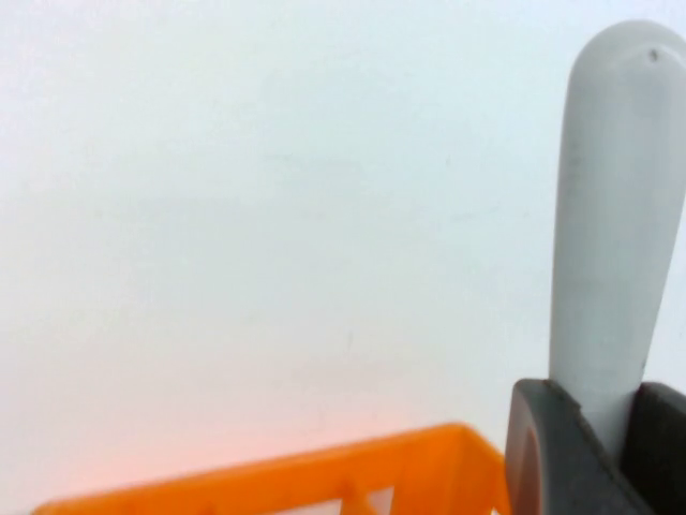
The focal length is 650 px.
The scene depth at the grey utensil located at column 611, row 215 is 0.117 m.
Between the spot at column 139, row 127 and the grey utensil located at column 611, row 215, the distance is 0.198 m.
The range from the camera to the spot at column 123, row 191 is 0.262 m.
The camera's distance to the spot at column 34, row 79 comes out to 0.239 m.
